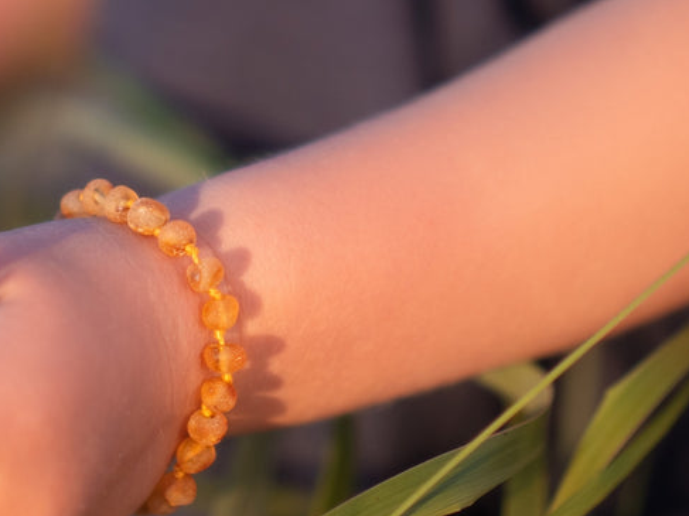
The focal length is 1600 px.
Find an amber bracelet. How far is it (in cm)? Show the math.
Location: (210, 314)
Edge pixels: (147, 198), (193, 501)
Size in pixels = sqrt((193 - 147)^2 + (501 - 198)^2) = 306 px
Real size ≈ 4.5 cm
Distance = focal length * real size / size in pixels = 1600 * 4.5 / 306 = 23.5 cm
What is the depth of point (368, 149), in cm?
25.2
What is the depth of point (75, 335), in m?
0.217
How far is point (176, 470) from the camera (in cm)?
24.2
